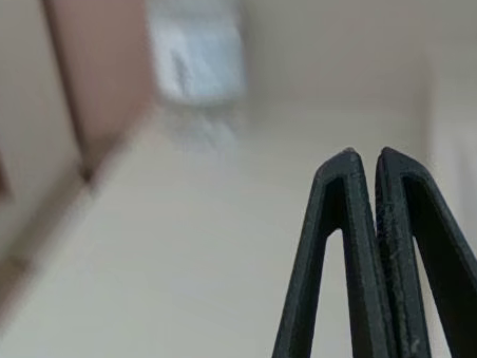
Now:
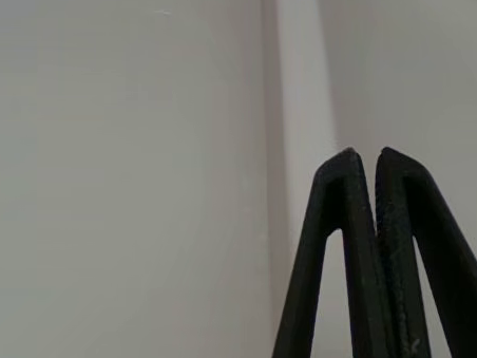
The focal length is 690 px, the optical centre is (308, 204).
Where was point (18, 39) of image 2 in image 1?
[206, 296]
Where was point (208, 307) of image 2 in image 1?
out of view
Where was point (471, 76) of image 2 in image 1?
out of view
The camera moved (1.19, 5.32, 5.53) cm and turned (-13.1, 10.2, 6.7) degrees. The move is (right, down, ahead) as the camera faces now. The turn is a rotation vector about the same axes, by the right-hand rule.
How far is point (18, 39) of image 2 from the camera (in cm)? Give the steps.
Match in image 1: (206, 296)
Lens distortion: small
With the camera's turn undone = (206, 296) rotated by (13.1, -10.2, -6.7) degrees = (79, 157)
Parallax in y = 157 - 39 = 118 px
Pixels from centre = 157 - 204 = -47 px
Depth = (focal length * move down - pixels from centre * move ahead) / parallax = (690 * 5.32 - (-47) * 5.53) / 118 = (3670.8 - (-259.91)) / 118 = 3930.71 / 118 = 33.3 cm
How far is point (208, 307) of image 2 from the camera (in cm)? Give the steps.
Match in image 1: out of view, so can't triangulate
Depth by eye ~ 23.6 cm
